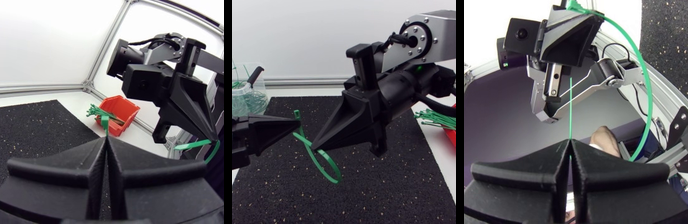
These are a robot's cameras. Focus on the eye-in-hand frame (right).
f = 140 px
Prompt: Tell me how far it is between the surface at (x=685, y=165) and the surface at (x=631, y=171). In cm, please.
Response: about 36.5 centimeters

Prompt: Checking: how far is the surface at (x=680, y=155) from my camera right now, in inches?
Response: about 8.3 inches

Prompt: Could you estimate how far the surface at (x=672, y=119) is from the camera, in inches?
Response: about 12.1 inches

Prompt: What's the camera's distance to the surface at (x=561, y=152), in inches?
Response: about 2.8 inches

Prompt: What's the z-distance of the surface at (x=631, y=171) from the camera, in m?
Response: about 0.040 meters

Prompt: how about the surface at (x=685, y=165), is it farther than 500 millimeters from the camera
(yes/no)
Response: no

